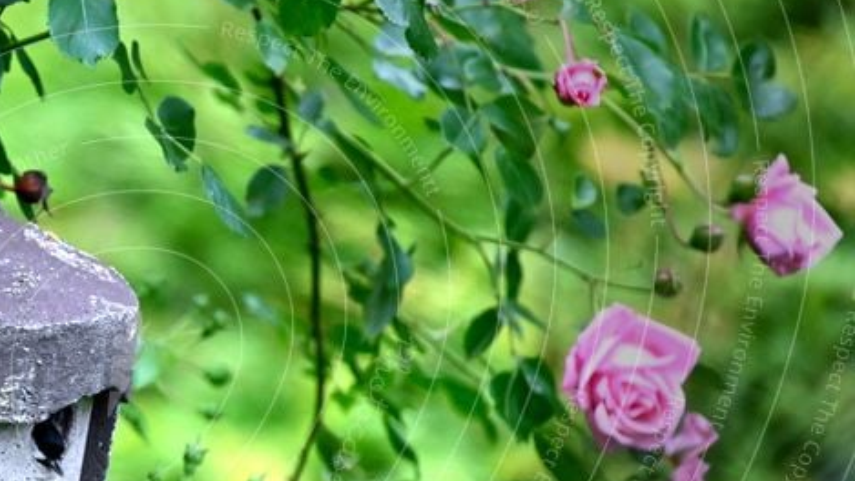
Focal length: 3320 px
- depth of the pink rose at (629, 378)
Measure in metres.
- ~1.61 metres
- depth of pixel (190, 299)
Measure in metres.
- ~1.84 metres
- depth of pixel (62, 279)
Measure in metres.
- ~1.34 metres
- depth of pixel (425, 363)
Measure in metres.
- ~1.82 metres
- depth of pixel (735, 469)
Measure in metres.
- ~1.86 metres
